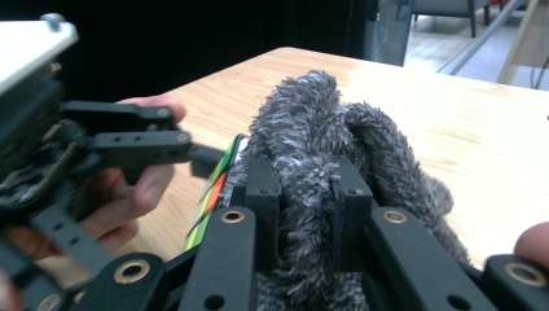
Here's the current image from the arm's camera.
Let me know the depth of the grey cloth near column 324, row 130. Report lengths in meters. 0.108 meters.
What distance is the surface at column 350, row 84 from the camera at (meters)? 0.483 meters.
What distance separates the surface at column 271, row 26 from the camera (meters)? 1.459 meters.
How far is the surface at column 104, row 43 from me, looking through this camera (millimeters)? 891 millimeters.
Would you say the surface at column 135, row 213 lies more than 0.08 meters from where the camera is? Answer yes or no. Yes.
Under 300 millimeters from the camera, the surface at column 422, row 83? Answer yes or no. No.
